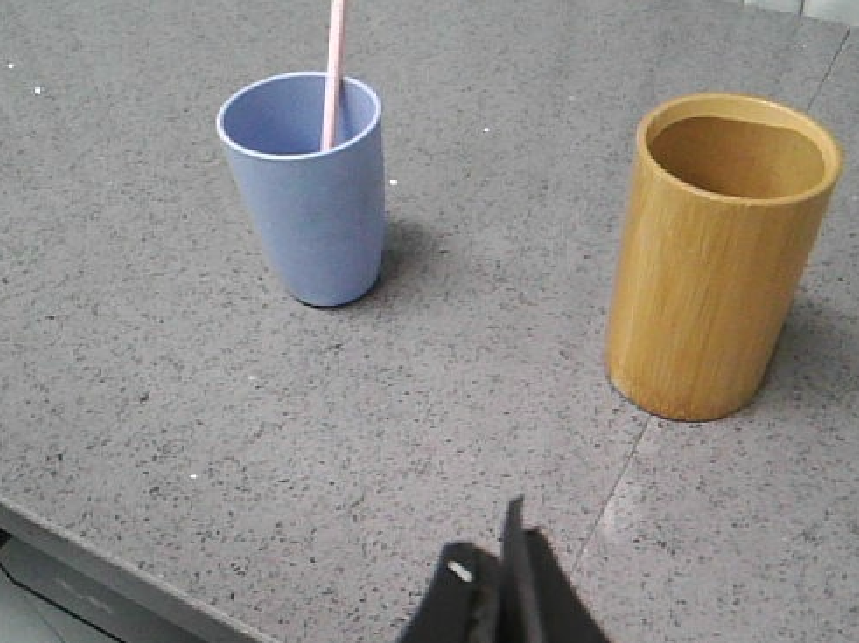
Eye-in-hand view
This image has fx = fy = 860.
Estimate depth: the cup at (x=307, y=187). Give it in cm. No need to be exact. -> 41
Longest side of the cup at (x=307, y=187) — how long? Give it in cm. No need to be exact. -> 12
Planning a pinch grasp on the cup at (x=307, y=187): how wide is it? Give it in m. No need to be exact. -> 0.07
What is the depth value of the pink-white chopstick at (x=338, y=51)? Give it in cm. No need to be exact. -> 43
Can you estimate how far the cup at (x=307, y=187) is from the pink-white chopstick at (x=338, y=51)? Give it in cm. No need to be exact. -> 8
